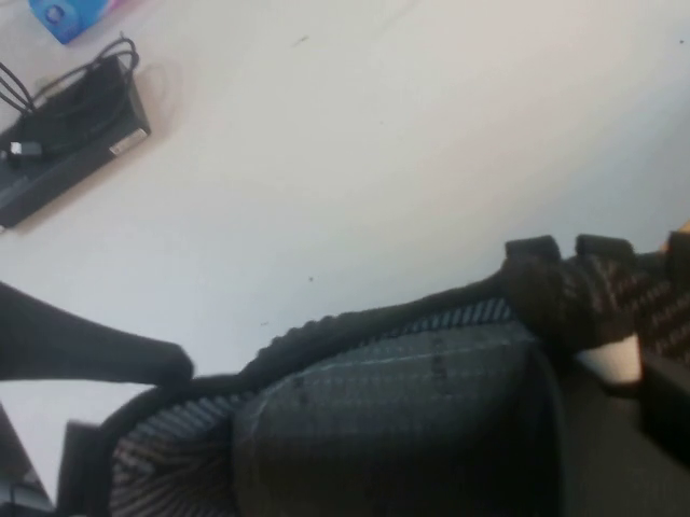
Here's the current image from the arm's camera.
In the actual world, the spot at pixel (467, 71) is how far from the spot at pixel (507, 98)? [centimeters] Return JSON.
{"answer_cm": 5.1}
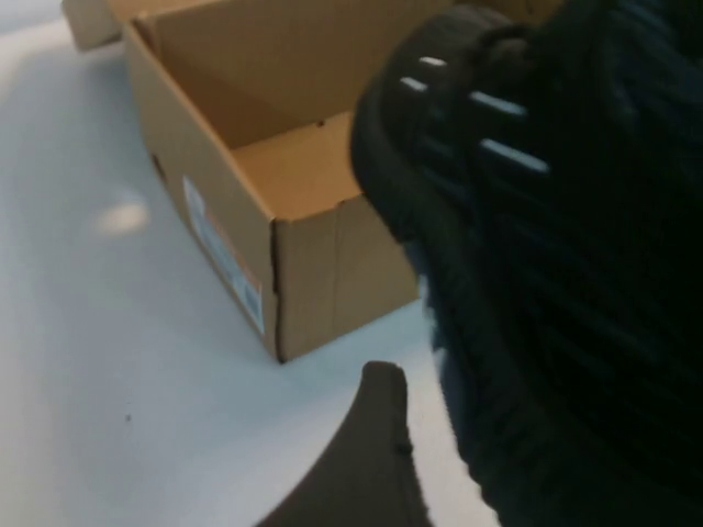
In the actual world, the spot at pixel (36, 186) is how far from the spot at pixel (53, 355)? [centimeters] Return JSON.
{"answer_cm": 16.3}
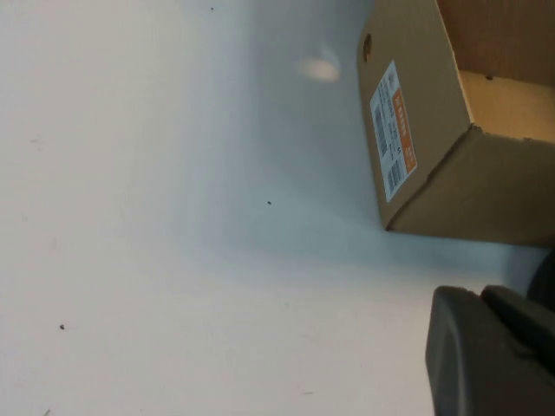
In the actual world, the spot at pixel (422, 31) is how far from the spot at pixel (482, 147)? [centimeters] Return JSON.
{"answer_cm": 11.3}
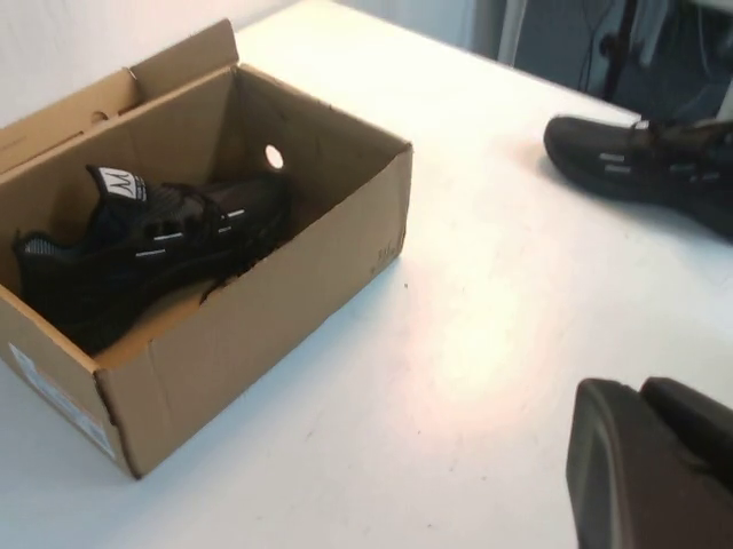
In the actual world, the spot at pixel (380, 325) is how far from the spot at pixel (624, 219)? [centimeters] Return JSON.
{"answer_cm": 29.1}
